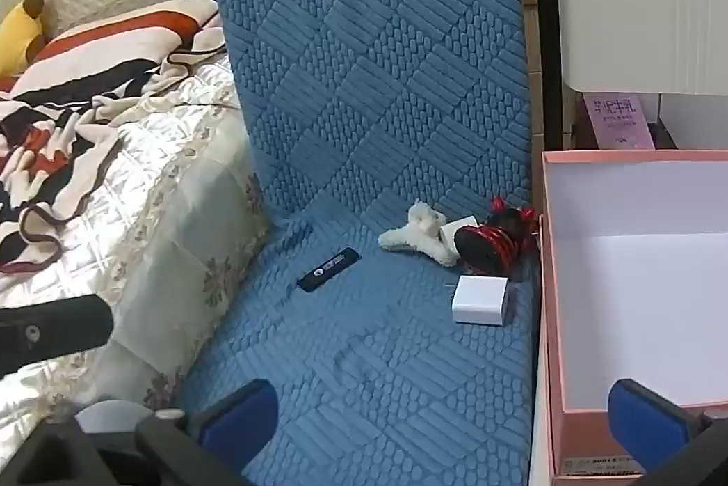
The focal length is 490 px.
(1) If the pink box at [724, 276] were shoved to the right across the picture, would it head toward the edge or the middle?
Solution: the edge
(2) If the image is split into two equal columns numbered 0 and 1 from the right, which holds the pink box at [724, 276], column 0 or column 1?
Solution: column 0
